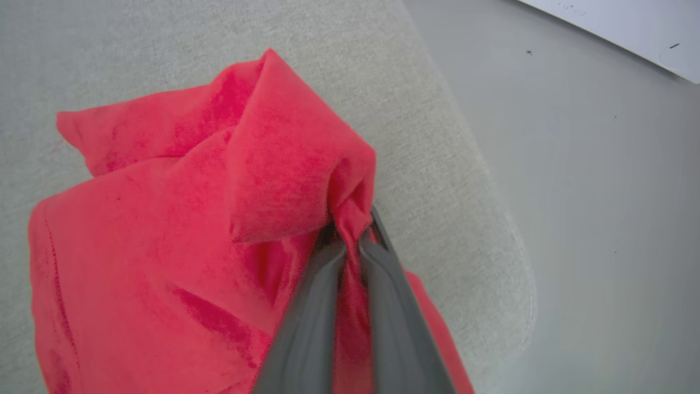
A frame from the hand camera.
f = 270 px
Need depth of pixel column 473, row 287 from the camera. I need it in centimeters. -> The camera is 17.4 centimeters from pixel column 473, row 287.
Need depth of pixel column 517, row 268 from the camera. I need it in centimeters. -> The camera is 18.2 centimeters from pixel column 517, row 268.
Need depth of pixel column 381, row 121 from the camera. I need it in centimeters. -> The camera is 18.5 centimeters from pixel column 381, row 121.
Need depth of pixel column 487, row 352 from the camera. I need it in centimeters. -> The camera is 16.8 centimeters from pixel column 487, row 352.
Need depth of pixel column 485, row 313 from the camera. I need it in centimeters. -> The camera is 17.2 centimeters from pixel column 485, row 313.
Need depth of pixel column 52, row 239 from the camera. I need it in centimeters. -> The camera is 15.0 centimeters from pixel column 52, row 239.
